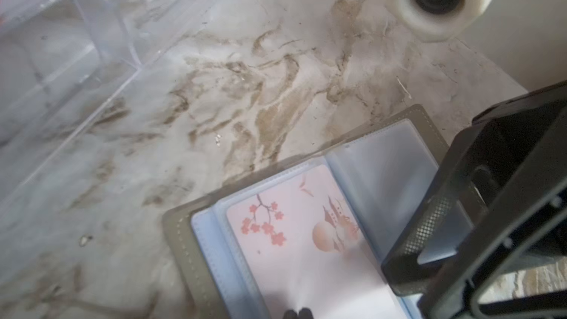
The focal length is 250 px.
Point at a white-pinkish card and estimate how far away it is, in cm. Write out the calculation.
Location: (305, 247)
Opposite edges: (269, 313), (374, 259)
Size in the image = √((374 - 269)² + (313 - 259)²) = 118 px
Actual size ≈ 5.3 cm
Distance = focal length · actual size / size in the image = 250 · 5.3 / 118 = 11.2 cm
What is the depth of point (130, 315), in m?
0.089
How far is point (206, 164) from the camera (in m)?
0.117
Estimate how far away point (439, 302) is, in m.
0.076
